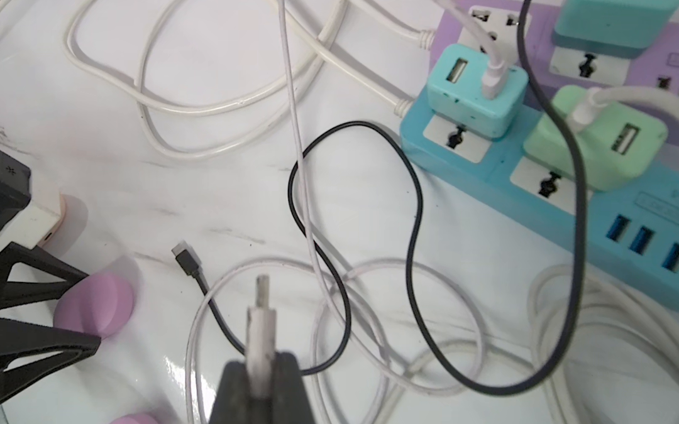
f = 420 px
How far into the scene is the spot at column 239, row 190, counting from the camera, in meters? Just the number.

0.308

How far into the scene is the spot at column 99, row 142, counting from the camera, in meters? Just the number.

0.342

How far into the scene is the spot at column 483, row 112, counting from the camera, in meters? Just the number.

0.217

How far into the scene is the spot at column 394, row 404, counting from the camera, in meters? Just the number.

0.263

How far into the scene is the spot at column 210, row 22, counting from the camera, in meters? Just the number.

0.349

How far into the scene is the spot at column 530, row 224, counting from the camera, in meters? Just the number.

0.265

